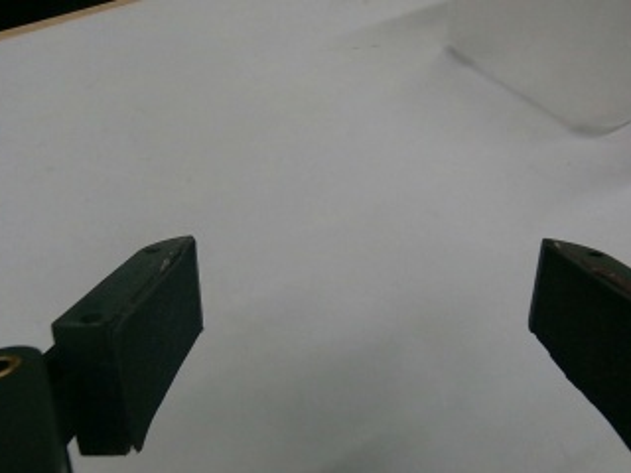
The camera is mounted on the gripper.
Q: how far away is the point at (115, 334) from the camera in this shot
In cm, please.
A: Around 6.6 cm.
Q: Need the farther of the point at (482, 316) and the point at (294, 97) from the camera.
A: The point at (294, 97).
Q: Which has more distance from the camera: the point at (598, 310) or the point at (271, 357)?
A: The point at (271, 357).
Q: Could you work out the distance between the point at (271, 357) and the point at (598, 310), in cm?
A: Around 11.7 cm.
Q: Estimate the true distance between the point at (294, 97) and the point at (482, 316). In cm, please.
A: Around 17.5 cm.
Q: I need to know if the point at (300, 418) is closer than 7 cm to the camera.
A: No.
